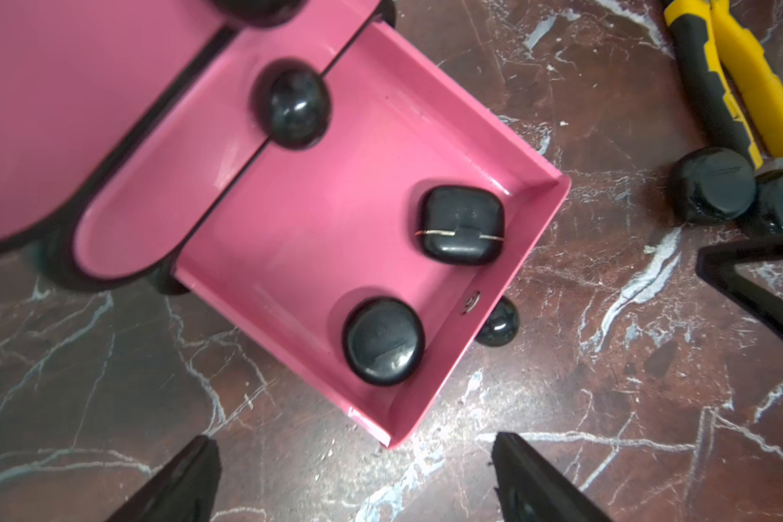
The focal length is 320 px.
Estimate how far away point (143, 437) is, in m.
0.20
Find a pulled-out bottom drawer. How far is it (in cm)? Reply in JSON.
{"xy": [319, 230], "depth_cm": 20.1}
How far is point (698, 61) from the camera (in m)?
0.22
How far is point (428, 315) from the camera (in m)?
0.20
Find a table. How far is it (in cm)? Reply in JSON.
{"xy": [49, 401], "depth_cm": 19.7}
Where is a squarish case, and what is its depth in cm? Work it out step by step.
Pixel: (462, 224)
Edges: (420, 219), (503, 232)
Apparent size = sqrt((503 - 420)**2 + (232 - 219)**2) = 84 px
Physical size ~ 4.9 cm
Depth = focal length * physical size / apparent size = 320 * 4.9 / 84 = 18.7 cm
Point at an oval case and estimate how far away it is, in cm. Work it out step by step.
Pixel: (383, 341)
Edges: (343, 342), (424, 342)
Apparent size = 424 - 343 = 81 px
Physical size ~ 4.6 cm
Depth = focal length * physical size / apparent size = 320 * 4.6 / 81 = 18.2 cm
